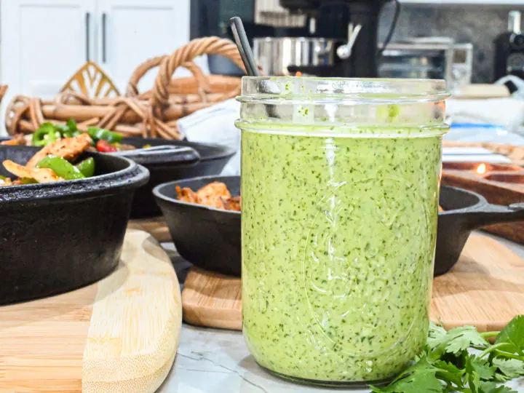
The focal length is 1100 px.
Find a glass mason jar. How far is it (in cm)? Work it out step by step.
Pixel: (339, 223)
Opposite edges: (330, 383), (346, 79)
Span in the image = √((346 - 330)² + (383 - 79)²) = 304 px
Real span ≈ 12.9 cm
Depth = focal length · real span / span in the image = 1100 · 12.9 / 304 = 46.7 cm
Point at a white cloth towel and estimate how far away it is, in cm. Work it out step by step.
Pixel: (216, 129)
Opposite edges: (199, 110), (239, 175)
Span in the image = √((239 - 199)² + (175 - 110)²) = 76 px
Real span ≈ 5.7 cm
Depth = focal length · real span / span in the image = 1100 · 5.7 / 76 = 82.5 cm
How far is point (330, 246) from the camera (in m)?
0.464
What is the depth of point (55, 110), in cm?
88.6
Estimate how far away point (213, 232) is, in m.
0.572
